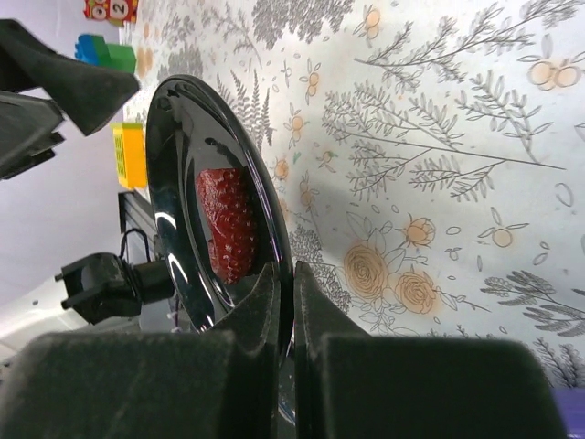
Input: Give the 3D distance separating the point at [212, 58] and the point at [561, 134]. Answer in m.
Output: It comes to 0.333 m.
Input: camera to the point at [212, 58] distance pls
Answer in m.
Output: Maybe 0.379 m.
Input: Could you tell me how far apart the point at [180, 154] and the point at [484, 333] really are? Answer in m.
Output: Somewhere around 0.195 m.
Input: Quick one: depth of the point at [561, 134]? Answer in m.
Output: That's 0.154 m.
